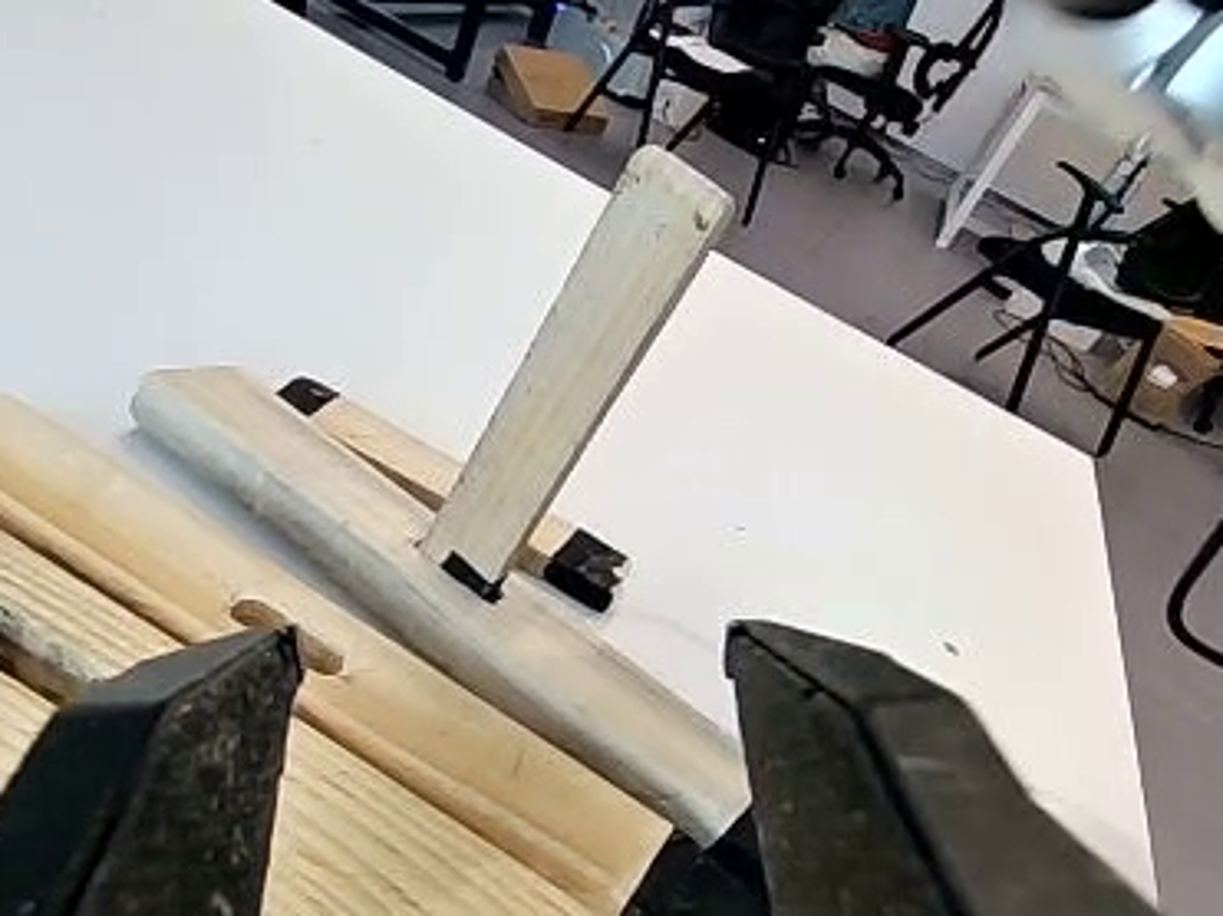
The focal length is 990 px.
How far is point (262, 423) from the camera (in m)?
0.299
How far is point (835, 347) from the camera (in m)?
0.607
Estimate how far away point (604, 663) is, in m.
0.275
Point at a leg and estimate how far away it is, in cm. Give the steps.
Pixel: (555, 706)
Edge pixels: (149, 377), (737, 813)
Apparent span = √((737 - 149)² + (813 - 377)²) = 732 px
Real span ≈ 20.8 cm
Depth = focal length × real span / apparent span = 990 × 20.8 / 732 = 28.1 cm
